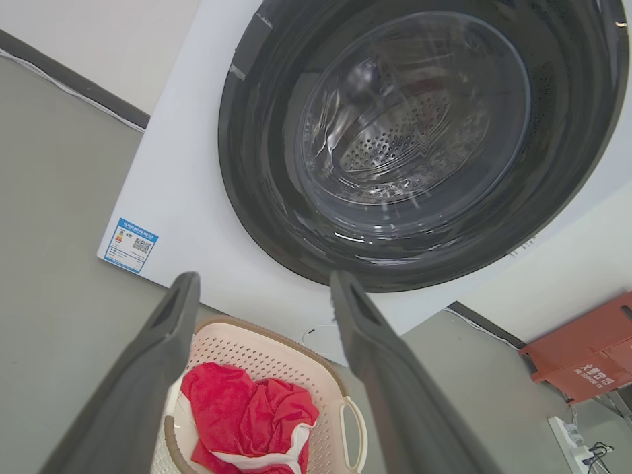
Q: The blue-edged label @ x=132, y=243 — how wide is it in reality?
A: 2.7 in
